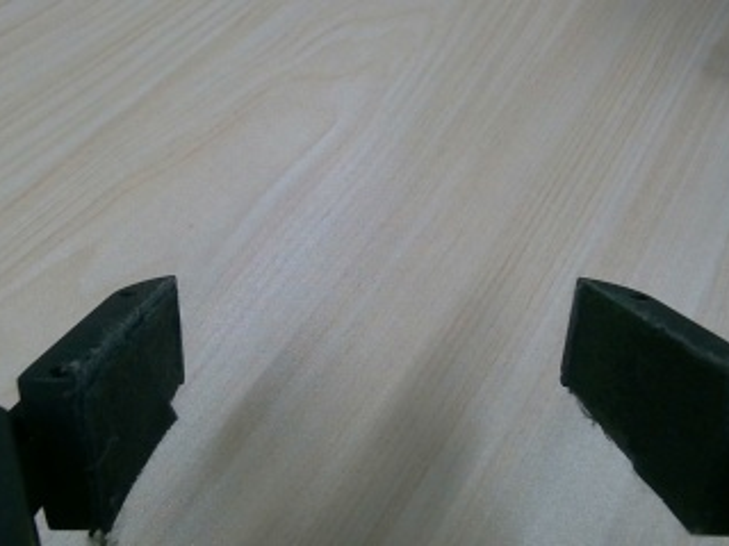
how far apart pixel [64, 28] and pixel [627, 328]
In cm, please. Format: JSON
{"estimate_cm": 20.9}

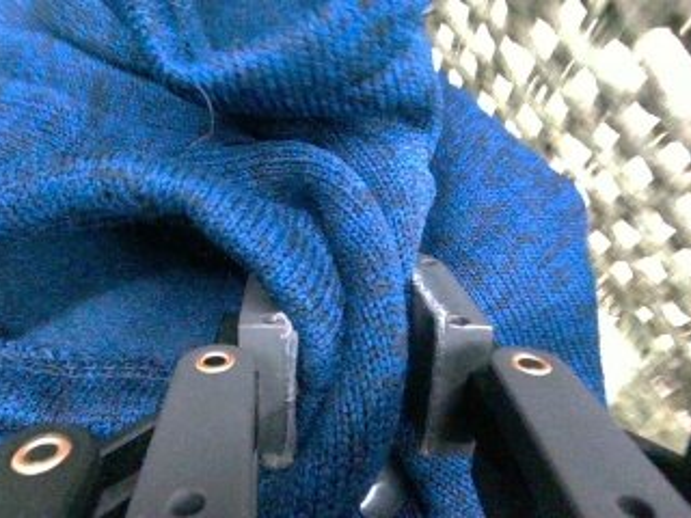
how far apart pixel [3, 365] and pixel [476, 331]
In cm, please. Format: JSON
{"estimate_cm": 9.1}

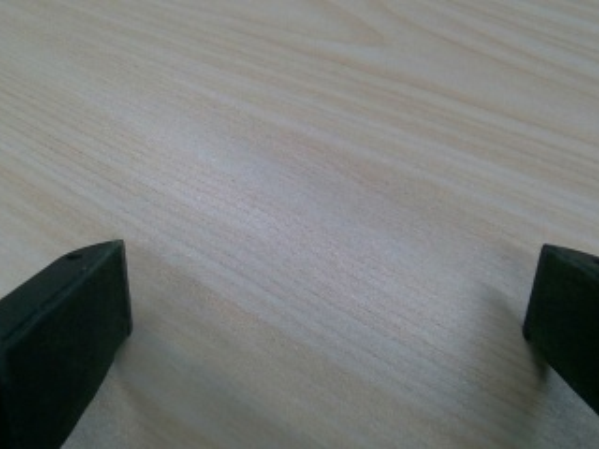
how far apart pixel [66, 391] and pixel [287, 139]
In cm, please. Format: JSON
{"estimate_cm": 8.9}

